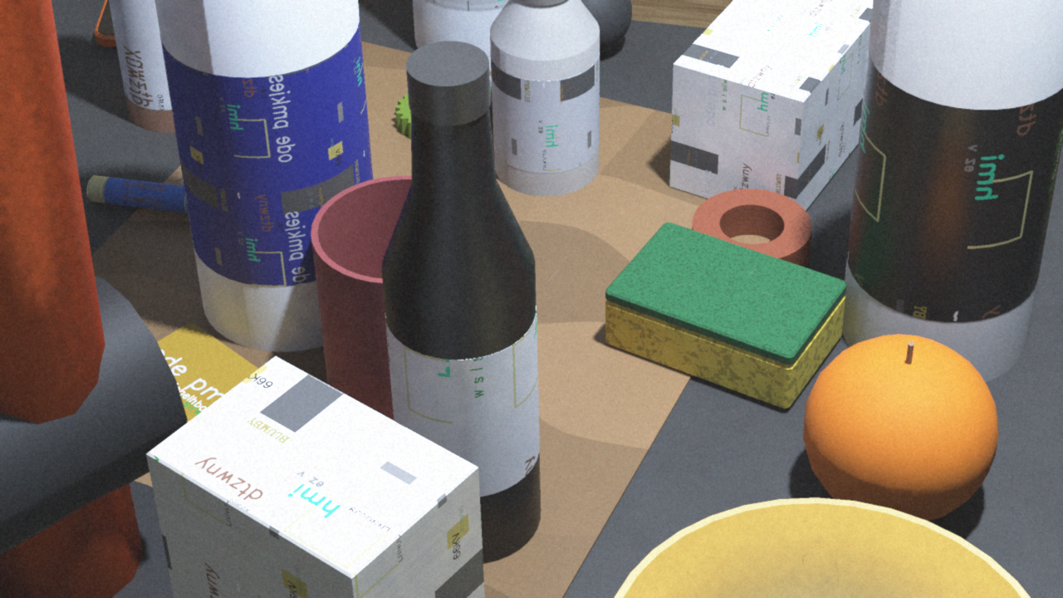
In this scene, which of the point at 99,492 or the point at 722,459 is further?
the point at 722,459

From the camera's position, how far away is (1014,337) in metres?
0.938

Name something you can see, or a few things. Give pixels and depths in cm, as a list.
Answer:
- box [770, 97]: 99.6 cm
- sponge [725, 313]: 93.3 cm

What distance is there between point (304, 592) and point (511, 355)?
0.557ft

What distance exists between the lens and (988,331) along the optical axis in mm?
924

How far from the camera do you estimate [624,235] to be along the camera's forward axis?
1.034m

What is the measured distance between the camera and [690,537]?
2.599ft

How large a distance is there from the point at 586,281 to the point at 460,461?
34.4 cm

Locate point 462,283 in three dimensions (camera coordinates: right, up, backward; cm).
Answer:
(-2.6, 0.6, -76.9)

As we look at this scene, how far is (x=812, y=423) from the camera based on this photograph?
85.6 centimetres

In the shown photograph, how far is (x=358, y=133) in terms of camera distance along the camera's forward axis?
3.028 ft

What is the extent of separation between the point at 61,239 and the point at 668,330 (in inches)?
13.14

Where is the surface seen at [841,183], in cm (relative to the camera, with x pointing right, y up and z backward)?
(16.2, 6.1, -106.7)

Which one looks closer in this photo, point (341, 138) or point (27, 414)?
point (27, 414)

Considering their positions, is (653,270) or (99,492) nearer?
(99,492)

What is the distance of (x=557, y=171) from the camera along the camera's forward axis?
3.447 feet

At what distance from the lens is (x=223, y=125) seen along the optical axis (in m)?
0.889

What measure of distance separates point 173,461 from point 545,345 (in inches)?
12.69
